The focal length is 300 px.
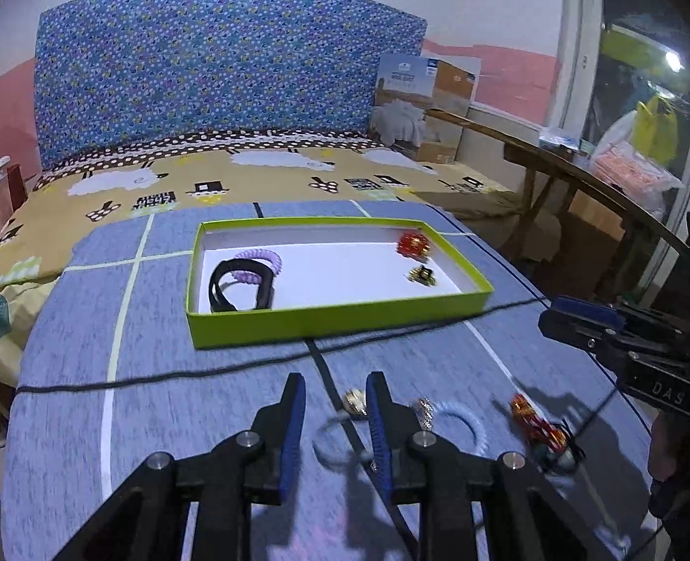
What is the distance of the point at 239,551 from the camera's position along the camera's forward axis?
0.122 feet

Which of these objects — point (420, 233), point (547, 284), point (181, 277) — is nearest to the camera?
point (181, 277)

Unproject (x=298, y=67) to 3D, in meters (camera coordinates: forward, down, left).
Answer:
(1.145, -1.015, 0.205)

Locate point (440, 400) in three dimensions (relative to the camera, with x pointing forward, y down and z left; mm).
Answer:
(199, 86, -71)

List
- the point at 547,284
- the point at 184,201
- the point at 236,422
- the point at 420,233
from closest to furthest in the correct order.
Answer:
the point at 236,422, the point at 420,233, the point at 184,201, the point at 547,284

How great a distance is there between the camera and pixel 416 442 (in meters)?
0.073

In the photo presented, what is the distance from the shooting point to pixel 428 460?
6.7 centimetres

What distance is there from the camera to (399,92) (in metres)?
1.228

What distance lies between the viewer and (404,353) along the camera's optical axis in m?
0.232

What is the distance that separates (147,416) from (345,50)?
63.87 inches

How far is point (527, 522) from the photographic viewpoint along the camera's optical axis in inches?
1.58

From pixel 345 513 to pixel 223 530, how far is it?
0.114 m

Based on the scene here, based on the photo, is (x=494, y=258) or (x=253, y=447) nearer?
(x=253, y=447)

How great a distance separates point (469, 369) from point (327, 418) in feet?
0.424

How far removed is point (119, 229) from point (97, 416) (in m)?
0.289

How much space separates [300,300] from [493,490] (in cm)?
22.4

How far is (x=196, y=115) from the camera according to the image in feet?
3.500

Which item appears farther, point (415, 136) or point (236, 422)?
point (415, 136)

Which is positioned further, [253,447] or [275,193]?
[275,193]

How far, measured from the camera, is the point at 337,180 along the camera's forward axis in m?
0.820

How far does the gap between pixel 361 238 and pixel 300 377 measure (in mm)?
276

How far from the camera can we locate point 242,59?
3.304 ft

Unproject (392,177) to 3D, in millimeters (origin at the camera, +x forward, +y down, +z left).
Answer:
(948, -341, -157)
